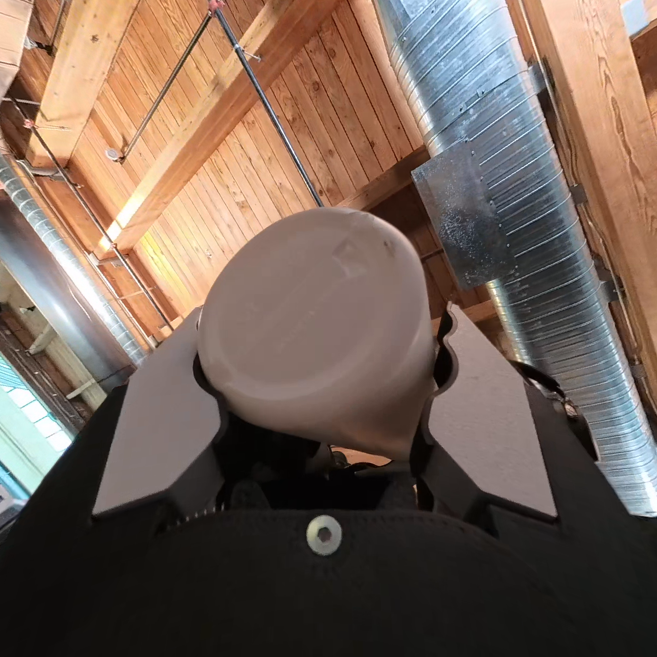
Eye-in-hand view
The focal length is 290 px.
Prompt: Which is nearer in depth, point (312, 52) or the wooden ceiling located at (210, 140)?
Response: point (312, 52)

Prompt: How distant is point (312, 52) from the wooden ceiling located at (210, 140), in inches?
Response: 43.5 in

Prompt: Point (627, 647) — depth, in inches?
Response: 1.6 in

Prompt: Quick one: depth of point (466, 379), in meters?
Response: 0.086 m

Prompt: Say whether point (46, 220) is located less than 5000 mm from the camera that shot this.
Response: yes

